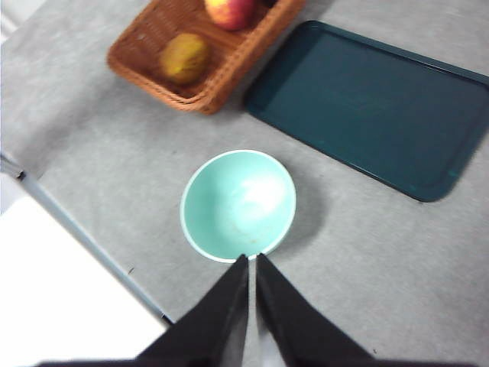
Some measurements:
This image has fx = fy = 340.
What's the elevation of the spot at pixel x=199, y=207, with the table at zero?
Around 26 mm
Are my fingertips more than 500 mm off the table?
Nope
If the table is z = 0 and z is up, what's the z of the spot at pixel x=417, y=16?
Around 0 mm
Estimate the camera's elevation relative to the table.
Around 366 mm
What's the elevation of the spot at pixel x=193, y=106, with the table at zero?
Around 60 mm
